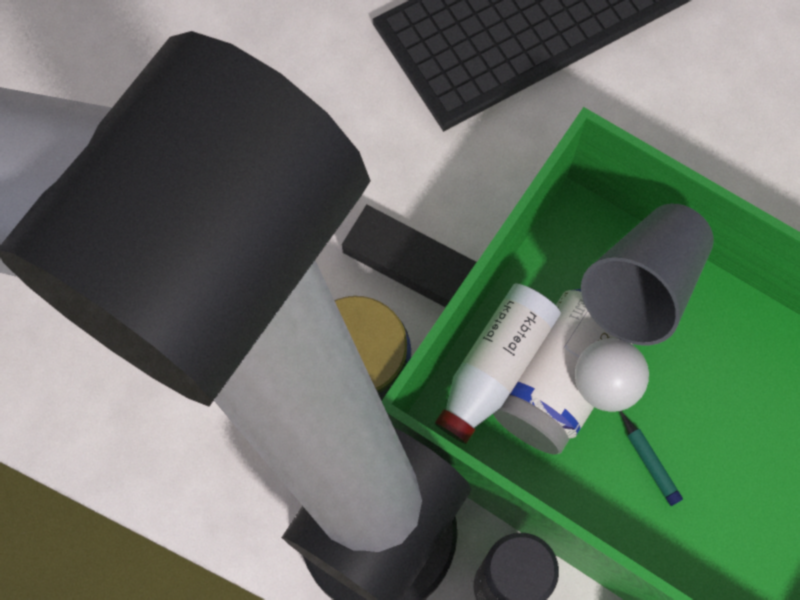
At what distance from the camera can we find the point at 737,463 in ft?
3.329

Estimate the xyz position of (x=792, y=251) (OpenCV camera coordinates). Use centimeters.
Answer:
(31.4, -3.9, 97.2)

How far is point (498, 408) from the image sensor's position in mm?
959

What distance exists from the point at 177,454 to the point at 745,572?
47.6 cm

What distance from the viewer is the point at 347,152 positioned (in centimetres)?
44.4

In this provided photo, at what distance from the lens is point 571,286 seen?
3.489ft

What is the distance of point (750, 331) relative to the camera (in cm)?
105.1

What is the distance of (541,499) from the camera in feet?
3.295

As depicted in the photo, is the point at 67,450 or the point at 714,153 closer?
the point at 67,450

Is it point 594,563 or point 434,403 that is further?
point 434,403

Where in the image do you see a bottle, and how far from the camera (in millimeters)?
[497,360], 948 millimeters

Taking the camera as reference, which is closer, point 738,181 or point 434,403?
point 434,403

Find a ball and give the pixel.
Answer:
[611, 374]

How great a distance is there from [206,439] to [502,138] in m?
0.379

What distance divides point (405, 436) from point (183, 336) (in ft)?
1.469

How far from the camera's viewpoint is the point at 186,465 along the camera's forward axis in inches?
39.95

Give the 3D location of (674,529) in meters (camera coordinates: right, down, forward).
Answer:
(0.225, 0.188, 0.997)

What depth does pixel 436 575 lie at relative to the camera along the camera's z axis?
953mm

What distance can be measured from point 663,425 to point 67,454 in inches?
19.71
